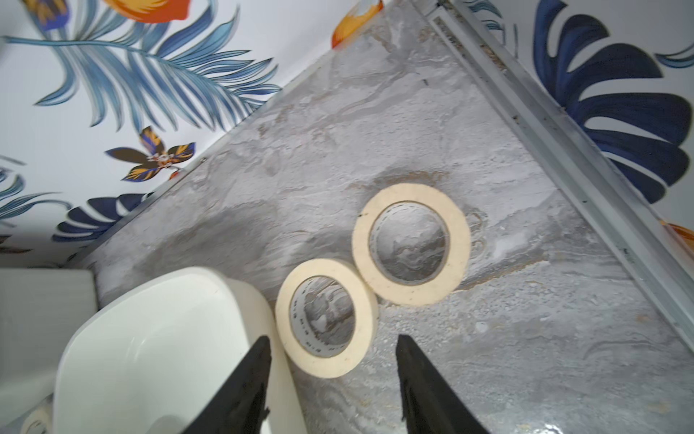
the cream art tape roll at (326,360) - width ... 12 cm
